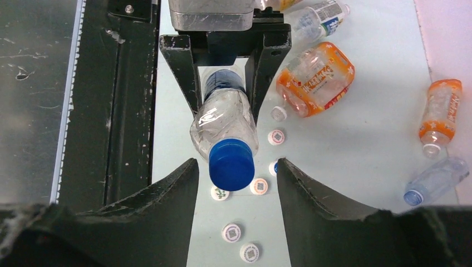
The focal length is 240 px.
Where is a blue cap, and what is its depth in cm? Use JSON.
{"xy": [231, 163], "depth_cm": 14.9}
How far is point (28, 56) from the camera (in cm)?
36.5
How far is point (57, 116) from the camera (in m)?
0.36
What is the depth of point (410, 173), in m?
0.55
